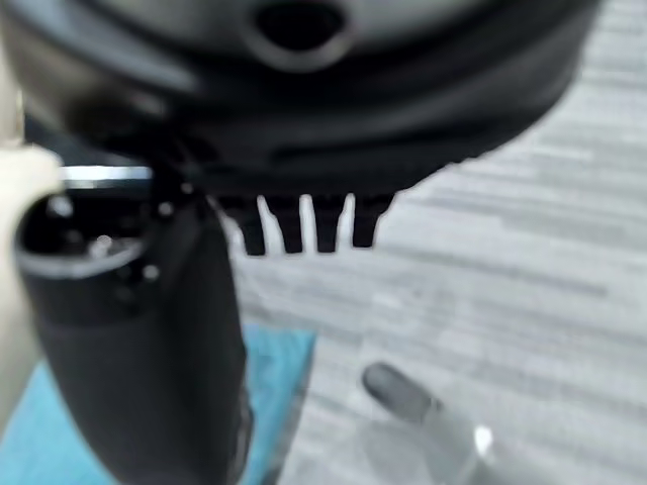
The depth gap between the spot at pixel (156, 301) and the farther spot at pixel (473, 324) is 0.527 meters.
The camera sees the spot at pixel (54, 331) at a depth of 0.065 meters.
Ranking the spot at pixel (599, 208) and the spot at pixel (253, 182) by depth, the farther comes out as the spot at pixel (599, 208).
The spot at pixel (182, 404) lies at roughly 0.085 meters from the camera.
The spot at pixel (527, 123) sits 0.070 meters from the camera.
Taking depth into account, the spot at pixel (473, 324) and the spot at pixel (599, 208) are 0.360 meters apart.
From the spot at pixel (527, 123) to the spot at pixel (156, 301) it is 0.093 meters.
